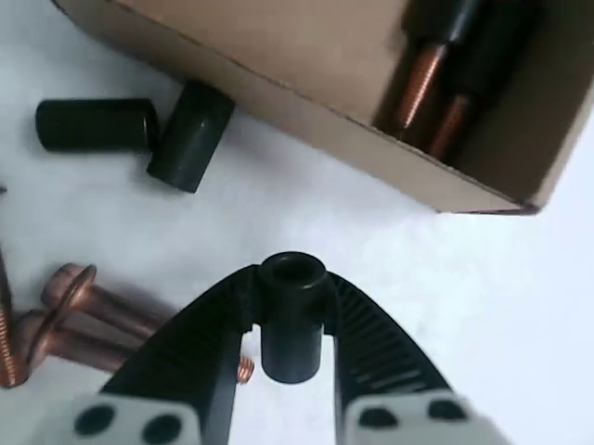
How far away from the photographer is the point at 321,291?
120mm

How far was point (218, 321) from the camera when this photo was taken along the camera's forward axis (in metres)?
0.11

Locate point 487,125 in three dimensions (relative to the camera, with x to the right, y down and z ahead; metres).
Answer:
(0.071, -0.034, 0.154)

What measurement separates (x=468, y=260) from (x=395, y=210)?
1.48 inches

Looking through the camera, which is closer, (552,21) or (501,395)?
(552,21)

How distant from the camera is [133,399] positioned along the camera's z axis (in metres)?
0.08

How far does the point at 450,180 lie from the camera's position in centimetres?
12.4

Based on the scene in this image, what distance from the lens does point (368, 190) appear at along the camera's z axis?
0.553 ft

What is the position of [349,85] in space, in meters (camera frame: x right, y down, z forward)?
(0.021, -0.051, 0.162)

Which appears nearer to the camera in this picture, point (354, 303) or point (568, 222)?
point (354, 303)

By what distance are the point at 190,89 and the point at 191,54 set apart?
2.5cm

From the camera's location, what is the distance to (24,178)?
155 millimetres

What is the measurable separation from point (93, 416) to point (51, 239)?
105mm

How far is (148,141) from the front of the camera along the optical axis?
0.15 meters

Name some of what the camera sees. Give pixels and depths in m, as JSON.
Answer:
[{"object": "cardboard box", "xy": [278, 83], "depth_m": 0.113}, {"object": "black sleeve", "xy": [290, 348], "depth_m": 0.126}]

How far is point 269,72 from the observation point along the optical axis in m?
0.16

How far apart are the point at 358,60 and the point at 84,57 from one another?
101 mm

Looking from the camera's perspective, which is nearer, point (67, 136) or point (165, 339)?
point (165, 339)
